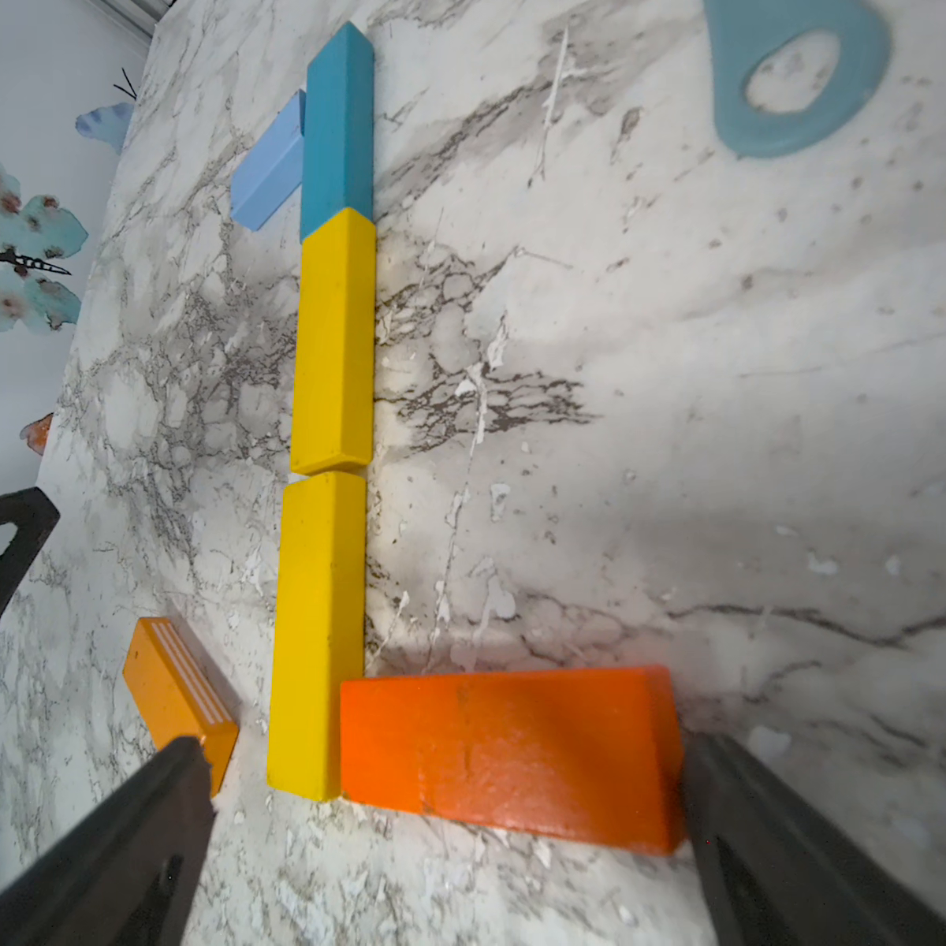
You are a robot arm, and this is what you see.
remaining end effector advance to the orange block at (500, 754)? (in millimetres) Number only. 14
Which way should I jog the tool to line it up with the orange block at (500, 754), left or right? right
